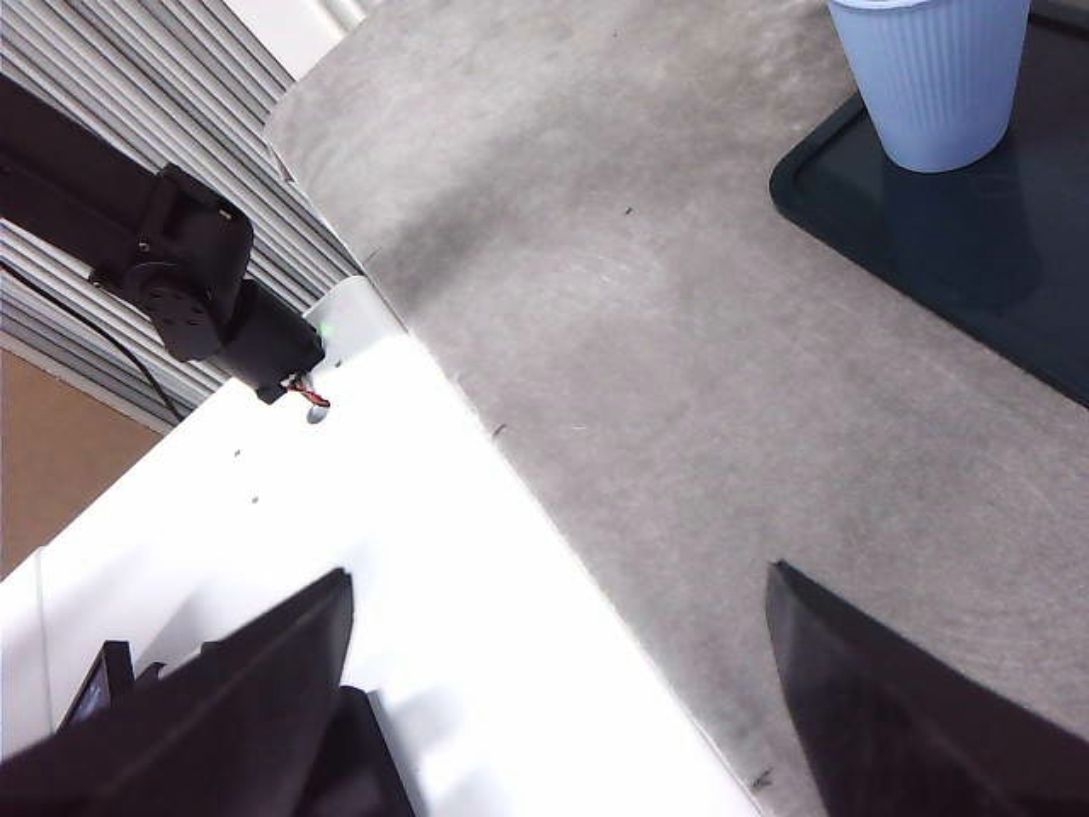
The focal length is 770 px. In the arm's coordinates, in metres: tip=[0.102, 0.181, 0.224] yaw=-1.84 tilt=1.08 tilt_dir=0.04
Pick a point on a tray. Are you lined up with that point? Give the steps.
Tray: pixel (984, 242)
Spot straight below the gripper: (849, 794)
Gap right in the image ≈ 0.107 m
Gap up in the image ≈ 0.212 m
Image right, in the arm's axes = (cos(yaw), sin(yaw)) = (cos(-1.84), sin(-1.84)) = (-0.266, -0.964)
Image up, in the arm's axes = (-sin(yaw), cos(yaw)) = (0.964, -0.266)
Move = gap right · image right + gap up · image up = 0.107 · (-0.266, -0.964) + 0.212 · (0.964, -0.266) = (0.176, -0.160) m
New position = tip + move = (0.102, 0.181) + (0.176, -0.160) = (0.278, 0.021) m
Length of the move = √(0.176² + (-0.160)²) = 0.238 m
Lined up (within 0.02 m)? 0.238 ≥ 0.02, so no
